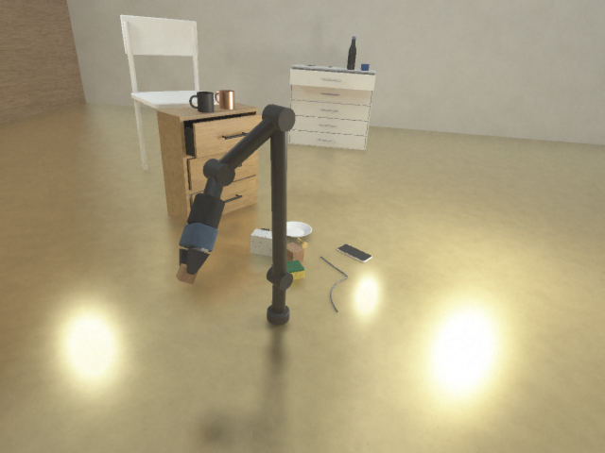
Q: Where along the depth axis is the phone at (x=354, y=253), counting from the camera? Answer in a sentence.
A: The phone at (x=354, y=253) is at a depth of 1.57 meters.
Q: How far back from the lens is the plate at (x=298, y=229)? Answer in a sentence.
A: Measured from the camera, the plate at (x=298, y=229) is 1.75 meters away.
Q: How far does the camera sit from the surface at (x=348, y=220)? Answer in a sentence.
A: In this image, the depth of the surface at (x=348, y=220) is roughly 1.88 meters.
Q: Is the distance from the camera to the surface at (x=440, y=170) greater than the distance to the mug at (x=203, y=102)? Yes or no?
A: yes
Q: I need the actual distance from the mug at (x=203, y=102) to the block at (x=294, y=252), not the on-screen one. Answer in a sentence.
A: The block at (x=294, y=252) lies at a distance from the mug at (x=203, y=102) of about 0.74 meters.
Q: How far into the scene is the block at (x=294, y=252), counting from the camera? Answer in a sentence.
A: The block at (x=294, y=252) appears at a camera distance of 1.45 meters.
